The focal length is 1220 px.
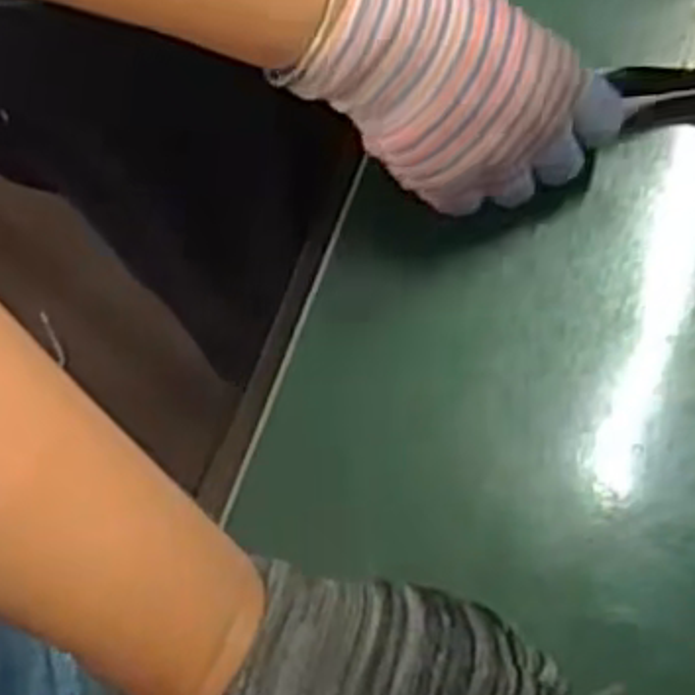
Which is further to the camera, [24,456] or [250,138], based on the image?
[250,138]

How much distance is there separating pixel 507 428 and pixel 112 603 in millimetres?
214

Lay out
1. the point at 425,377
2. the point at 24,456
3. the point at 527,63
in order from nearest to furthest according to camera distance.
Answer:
the point at 24,456, the point at 527,63, the point at 425,377

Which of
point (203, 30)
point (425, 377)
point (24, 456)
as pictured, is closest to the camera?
point (24, 456)

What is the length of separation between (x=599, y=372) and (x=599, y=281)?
0.041 meters

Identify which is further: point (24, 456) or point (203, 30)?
point (203, 30)

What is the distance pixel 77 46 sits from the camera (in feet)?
1.851

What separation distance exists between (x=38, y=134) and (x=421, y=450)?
271 mm

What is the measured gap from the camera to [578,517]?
1.638 ft

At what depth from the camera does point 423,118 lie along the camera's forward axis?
1.569 ft

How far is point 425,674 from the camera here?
1.219 feet

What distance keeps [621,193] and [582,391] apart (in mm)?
95

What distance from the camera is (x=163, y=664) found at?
36.8 centimetres

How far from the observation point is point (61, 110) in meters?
0.613

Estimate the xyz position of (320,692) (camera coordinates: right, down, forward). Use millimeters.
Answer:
(-8, 104, 372)

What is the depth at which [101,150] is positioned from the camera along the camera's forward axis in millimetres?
644

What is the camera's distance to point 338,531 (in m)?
0.517

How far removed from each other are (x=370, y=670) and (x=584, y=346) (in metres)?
0.196

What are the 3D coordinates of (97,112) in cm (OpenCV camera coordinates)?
(-12.4, -11.7, 61.3)

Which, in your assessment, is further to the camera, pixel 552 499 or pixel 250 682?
pixel 552 499

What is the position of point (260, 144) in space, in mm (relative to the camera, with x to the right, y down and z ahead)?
(-45, -105, 631)

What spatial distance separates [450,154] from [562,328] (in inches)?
3.71

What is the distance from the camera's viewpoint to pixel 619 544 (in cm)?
49.2
